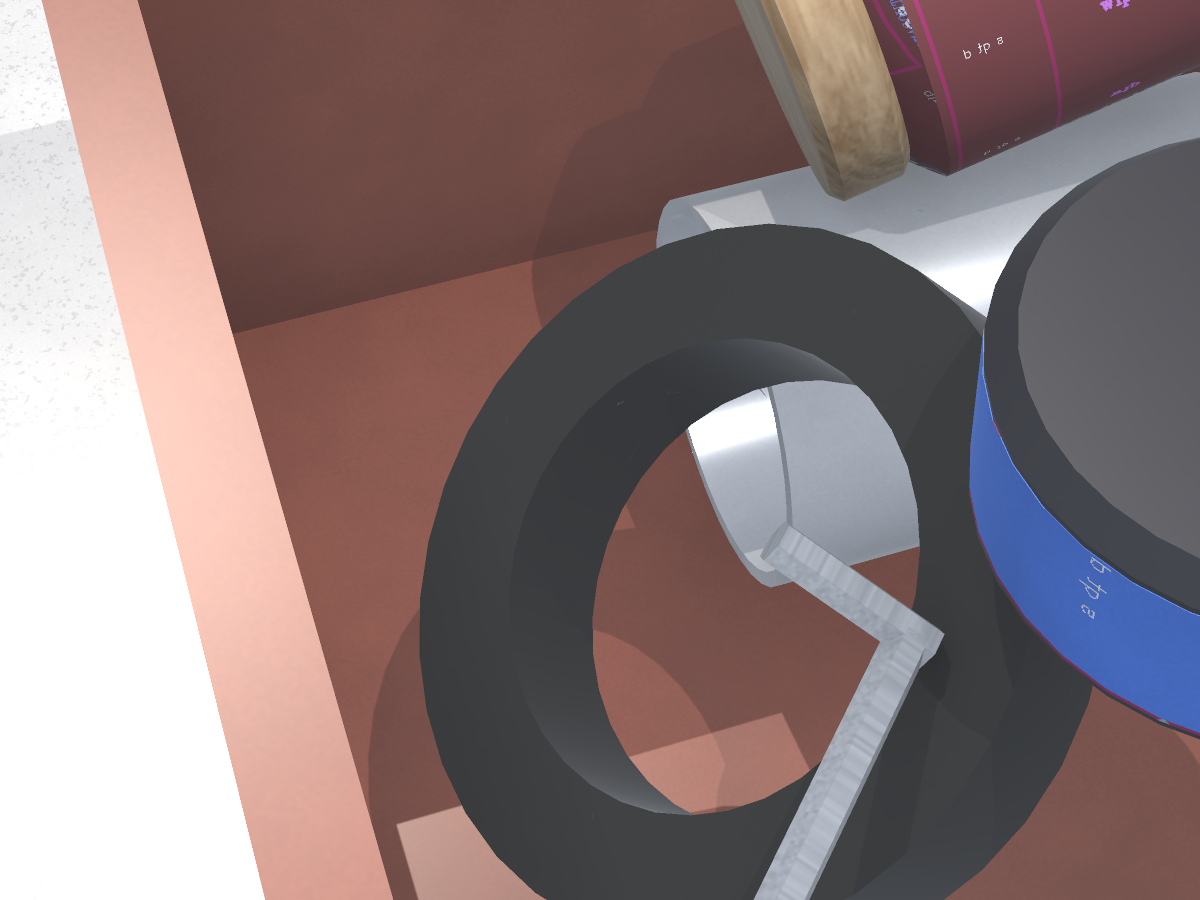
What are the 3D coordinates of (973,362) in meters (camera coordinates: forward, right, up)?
(0.320, 0.055, 0.013)

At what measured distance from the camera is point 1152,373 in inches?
10.69

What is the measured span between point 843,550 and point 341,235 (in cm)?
15.0

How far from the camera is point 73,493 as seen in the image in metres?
0.478

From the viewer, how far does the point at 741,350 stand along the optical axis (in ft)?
1.157

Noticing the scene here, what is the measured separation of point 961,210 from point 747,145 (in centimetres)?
12.2

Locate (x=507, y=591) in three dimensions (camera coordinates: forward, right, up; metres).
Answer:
(0.361, -0.015, -0.024)

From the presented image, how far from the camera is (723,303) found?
35.0 centimetres

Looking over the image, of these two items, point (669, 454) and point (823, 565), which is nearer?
point (823, 565)

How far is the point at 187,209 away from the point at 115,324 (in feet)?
0.913

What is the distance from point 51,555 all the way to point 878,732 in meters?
0.232

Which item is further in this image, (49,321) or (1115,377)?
(49,321)

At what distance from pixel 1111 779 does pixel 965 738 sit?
5.59 inches

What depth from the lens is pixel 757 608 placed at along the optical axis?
1.503 feet

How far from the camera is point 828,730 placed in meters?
0.442

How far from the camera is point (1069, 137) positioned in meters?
0.401

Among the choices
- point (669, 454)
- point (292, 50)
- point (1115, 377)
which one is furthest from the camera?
point (669, 454)

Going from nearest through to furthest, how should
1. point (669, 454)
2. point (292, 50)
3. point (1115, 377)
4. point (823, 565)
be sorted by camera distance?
point (1115, 377), point (823, 565), point (292, 50), point (669, 454)

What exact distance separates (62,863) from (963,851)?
0.196m

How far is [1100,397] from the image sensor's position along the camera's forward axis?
270mm

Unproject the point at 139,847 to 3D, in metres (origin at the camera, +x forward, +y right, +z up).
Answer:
(0.430, -0.091, -0.079)

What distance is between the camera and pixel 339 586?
0.461 metres

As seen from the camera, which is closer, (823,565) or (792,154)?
(823,565)
